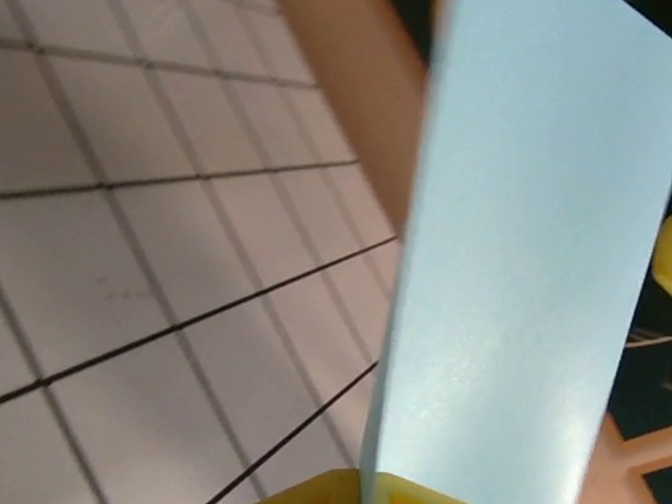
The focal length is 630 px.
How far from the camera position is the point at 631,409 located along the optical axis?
2.338 feet

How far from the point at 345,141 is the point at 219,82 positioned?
0.215 metres

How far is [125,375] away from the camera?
1.135 feet

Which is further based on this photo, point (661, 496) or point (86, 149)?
point (661, 496)

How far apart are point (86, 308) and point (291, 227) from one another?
0.241m

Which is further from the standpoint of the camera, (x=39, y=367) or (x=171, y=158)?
(x=171, y=158)

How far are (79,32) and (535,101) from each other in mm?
422

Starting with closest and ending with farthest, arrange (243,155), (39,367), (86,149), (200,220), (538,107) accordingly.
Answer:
(538,107) < (39,367) < (86,149) < (200,220) < (243,155)

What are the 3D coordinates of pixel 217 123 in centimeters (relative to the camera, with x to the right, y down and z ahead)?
(-10.0, -10.9, 54.2)

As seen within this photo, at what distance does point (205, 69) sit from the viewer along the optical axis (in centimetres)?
56.6

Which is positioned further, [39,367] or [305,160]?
[305,160]

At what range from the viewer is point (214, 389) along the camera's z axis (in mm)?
396

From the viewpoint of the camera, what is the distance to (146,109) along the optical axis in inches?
18.54

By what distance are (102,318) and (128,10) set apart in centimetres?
28.1

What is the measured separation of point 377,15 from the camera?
2.533 feet

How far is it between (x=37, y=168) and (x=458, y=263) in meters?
0.325

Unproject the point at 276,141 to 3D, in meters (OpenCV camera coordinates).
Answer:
(-0.057, -0.107, 0.615)

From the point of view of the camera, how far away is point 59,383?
31.3cm

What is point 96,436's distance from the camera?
0.316 metres

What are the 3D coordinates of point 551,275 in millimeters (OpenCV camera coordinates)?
(42, 5, 123)

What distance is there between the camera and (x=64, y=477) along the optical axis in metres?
0.292

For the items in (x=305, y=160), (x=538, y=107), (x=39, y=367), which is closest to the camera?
(x=538, y=107)

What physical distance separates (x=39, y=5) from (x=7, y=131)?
12.1 centimetres
